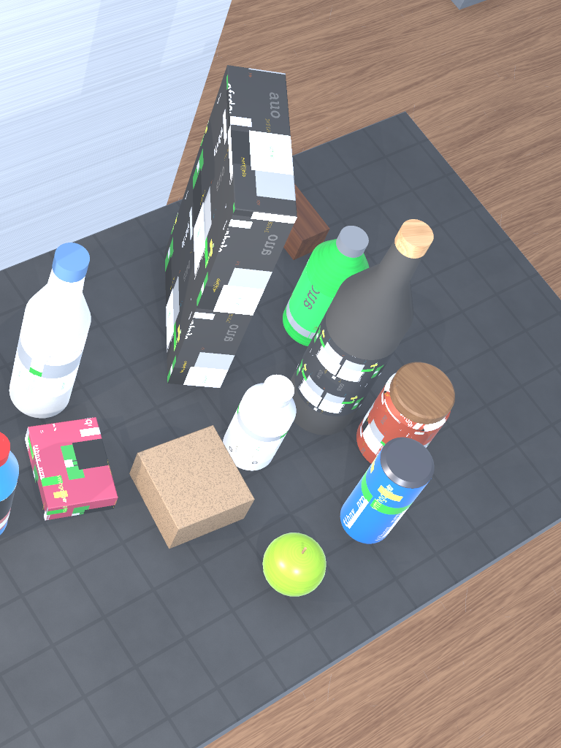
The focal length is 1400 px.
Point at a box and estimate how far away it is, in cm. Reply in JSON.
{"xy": [71, 468], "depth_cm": 131.7}
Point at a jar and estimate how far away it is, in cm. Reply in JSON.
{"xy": [407, 408], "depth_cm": 134.6}
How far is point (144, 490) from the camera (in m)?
1.337
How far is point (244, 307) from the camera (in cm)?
131.2
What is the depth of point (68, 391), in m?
1.349
